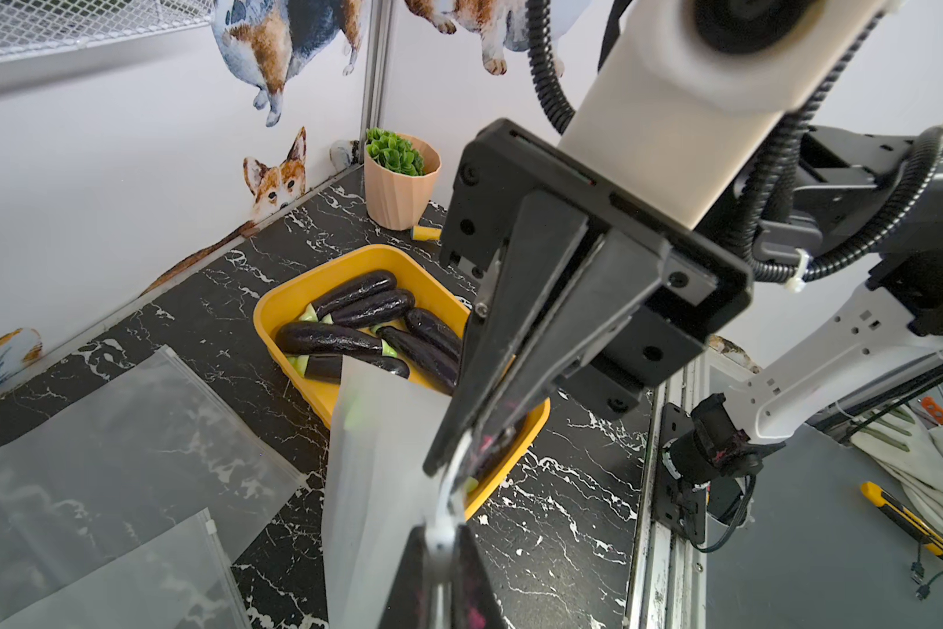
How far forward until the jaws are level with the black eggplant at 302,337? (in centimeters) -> 38.0 centimeters
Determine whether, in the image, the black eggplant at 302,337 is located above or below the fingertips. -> above
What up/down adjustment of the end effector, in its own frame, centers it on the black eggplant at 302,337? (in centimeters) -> down by 15.0 centimeters
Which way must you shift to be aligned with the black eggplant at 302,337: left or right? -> left
